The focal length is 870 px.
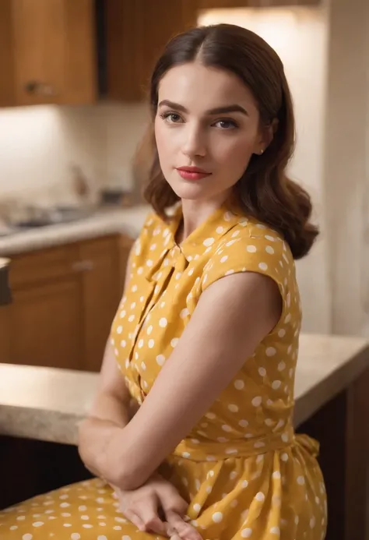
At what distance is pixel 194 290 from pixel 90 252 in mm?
2773

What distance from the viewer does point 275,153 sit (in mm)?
1270

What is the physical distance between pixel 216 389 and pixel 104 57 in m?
3.53

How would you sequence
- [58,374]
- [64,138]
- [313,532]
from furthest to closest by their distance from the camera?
[64,138]
[58,374]
[313,532]

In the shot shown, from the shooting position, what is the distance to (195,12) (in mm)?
4199

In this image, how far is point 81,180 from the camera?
15.5 feet

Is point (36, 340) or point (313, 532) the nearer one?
point (313, 532)

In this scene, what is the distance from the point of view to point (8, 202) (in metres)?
4.30

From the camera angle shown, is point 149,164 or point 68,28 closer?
point 149,164

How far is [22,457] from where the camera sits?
158cm

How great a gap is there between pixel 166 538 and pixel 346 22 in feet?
10.9

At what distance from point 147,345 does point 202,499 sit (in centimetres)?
22

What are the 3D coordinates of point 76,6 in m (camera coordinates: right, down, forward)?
(-0.51, -1.25, 4.14)

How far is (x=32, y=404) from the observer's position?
142cm

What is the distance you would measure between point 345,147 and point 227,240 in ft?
10.1

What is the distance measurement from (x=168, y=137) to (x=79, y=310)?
2.81 metres

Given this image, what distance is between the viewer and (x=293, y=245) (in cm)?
129

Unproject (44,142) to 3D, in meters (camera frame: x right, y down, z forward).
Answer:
(-0.74, -0.67, 4.61)

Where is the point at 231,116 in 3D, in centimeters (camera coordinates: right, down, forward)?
(6, -21, 117)

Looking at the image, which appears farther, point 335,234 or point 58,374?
point 335,234

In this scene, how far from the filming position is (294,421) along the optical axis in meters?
1.41

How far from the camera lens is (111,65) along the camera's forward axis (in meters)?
4.46

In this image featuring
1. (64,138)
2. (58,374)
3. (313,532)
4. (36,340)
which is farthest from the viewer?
(64,138)
